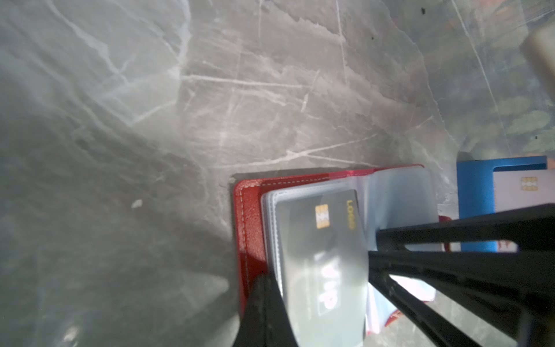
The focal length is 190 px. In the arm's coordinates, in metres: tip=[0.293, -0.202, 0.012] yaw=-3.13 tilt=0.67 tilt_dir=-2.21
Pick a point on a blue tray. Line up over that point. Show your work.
Blue tray: pixel (474, 195)
Spot straight below the gripper: (266, 286)
Gap right in the picture ≈ 0.221 m
Gap up in the picture ≈ 0.035 m
Picture right, in the arm's axes = (cos(yaw), sin(yaw)) = (cos(-3.13), sin(-3.13)) = (-1.000, -0.012)
Picture up, in the arm's axes = (-sin(yaw), cos(yaw)) = (0.012, -1.000)
Move = gap right × picture right + gap up × picture up = 0.221 × (-1.000, -0.012) + 0.035 × (0.012, -1.000) = (-0.221, -0.038) m
Target = tip + move = (0.293, -0.202) + (-0.221, -0.038) = (0.072, -0.240) m
Distance to move = √((-0.221)² + (-0.038)²) = 0.224 m
Lined up before moving (within 0.02 m)? 0.224 ≥ 0.02, so no
